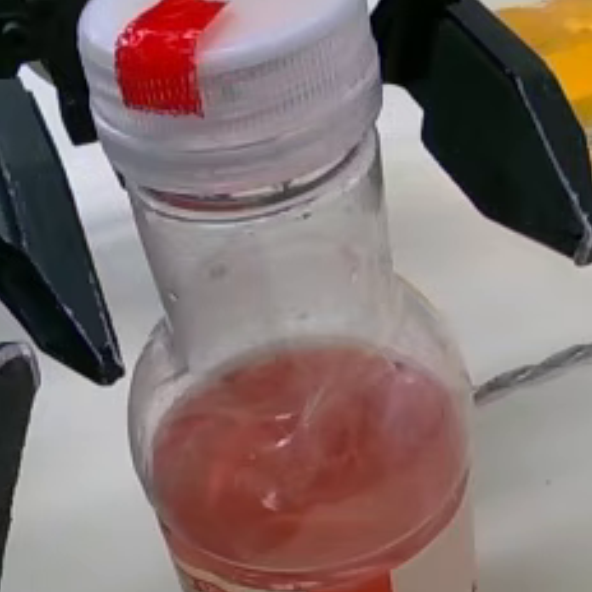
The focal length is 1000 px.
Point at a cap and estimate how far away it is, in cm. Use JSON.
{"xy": [228, 49], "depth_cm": 11.9}
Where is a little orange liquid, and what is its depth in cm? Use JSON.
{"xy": [312, 468], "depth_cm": 15.9}
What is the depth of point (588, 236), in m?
0.16
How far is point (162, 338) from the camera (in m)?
0.17
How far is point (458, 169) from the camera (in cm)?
18.7
